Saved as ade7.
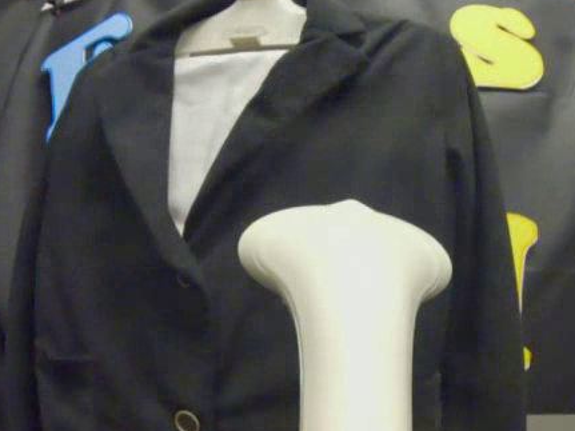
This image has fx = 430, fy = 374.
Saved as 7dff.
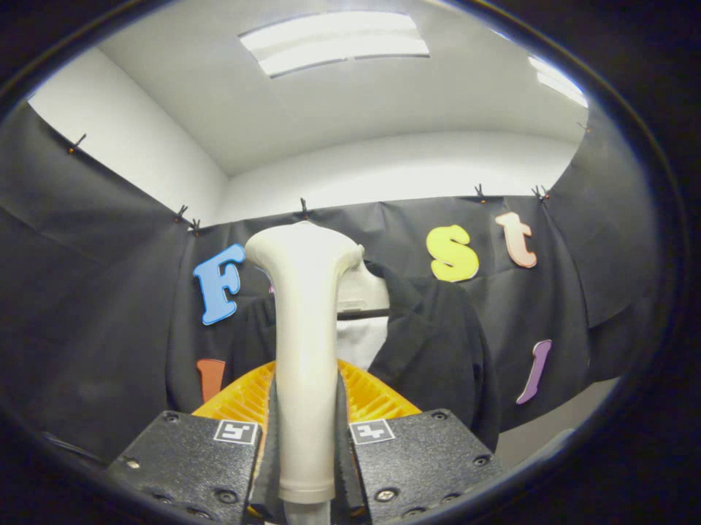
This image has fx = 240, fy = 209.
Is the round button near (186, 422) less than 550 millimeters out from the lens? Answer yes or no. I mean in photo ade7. Yes
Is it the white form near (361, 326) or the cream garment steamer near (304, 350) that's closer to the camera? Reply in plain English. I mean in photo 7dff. Comparing how far the white form near (361, 326) and the cream garment steamer near (304, 350) are from the camera, the nearer is the cream garment steamer.
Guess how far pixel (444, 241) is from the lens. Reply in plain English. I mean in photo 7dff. Judging by eye, pixel (444, 241) is 835 millimeters from the camera.
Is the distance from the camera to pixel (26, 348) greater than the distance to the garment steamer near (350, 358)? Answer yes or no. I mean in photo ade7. Yes
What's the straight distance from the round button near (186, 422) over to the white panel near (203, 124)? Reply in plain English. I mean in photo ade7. The Euclidean distance from the round button near (186, 422) to the white panel near (203, 124) measures 264 millimeters.
